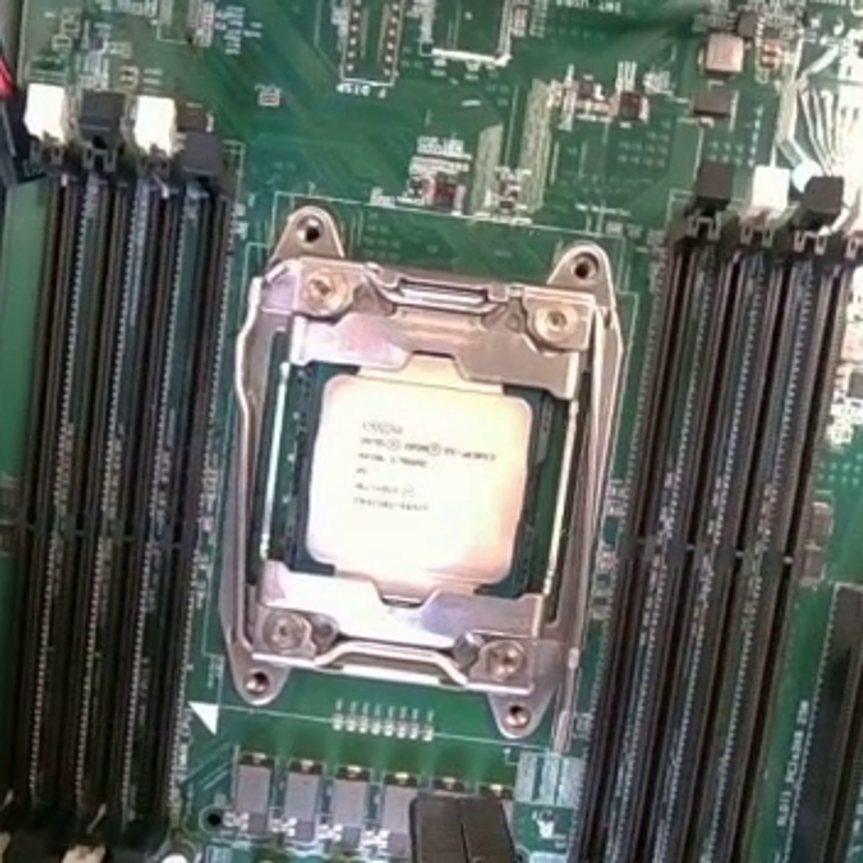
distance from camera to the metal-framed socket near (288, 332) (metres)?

About 0.193 m

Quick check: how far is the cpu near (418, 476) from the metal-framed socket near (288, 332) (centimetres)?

About 3.9 cm

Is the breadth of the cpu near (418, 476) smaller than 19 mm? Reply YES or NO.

NO

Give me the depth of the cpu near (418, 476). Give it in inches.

About 7.6 in

